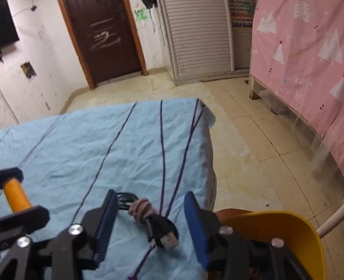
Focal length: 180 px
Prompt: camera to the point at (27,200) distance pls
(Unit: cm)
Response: Depth: 9 centimeters.

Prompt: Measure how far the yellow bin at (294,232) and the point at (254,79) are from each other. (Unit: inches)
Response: Looks like 63 inches.

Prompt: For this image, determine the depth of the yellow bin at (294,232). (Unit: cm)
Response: The yellow bin at (294,232) sits about 22 centimeters away.

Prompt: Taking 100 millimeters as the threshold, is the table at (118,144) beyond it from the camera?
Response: yes

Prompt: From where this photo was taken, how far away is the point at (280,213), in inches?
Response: Roughly 9 inches from the viewpoint.

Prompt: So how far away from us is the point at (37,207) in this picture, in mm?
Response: Maybe 84 millimeters.

